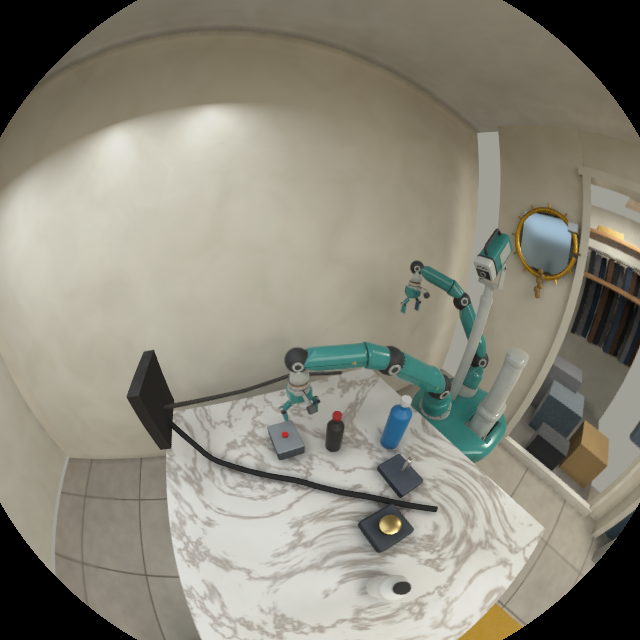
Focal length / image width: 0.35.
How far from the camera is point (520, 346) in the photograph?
4.163ft

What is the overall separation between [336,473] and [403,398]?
306 millimetres

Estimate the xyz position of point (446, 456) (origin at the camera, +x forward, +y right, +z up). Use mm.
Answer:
(578, 437, -471)

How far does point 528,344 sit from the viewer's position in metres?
1.199

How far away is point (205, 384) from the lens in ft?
3.933

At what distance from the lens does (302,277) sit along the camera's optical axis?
121.5 cm

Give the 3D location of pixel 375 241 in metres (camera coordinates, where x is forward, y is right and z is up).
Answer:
(1.326, 0.354, 0.500)

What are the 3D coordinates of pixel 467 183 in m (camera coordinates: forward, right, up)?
(1.496, 1.397, 1.293)

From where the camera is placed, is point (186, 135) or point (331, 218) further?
point (331, 218)

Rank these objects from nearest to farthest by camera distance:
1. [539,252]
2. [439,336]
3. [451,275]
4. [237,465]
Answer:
[237,465] → [539,252] → [451,275] → [439,336]

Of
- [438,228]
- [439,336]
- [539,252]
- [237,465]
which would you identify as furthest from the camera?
[439,336]

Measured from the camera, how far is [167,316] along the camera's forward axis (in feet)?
3.141

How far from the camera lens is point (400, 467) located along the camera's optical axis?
54.1 cm

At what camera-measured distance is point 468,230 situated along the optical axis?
172.8 cm

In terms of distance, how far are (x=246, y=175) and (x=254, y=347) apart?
936mm

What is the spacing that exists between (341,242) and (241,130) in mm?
836

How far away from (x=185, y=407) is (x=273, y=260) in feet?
3.576

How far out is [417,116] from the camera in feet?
3.404

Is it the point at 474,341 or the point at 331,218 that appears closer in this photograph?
the point at 474,341

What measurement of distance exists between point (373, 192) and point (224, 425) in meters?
1.431

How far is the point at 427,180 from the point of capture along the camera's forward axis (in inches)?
51.29

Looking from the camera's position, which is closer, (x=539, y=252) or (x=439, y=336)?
(x=539, y=252)

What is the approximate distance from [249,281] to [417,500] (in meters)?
1.163
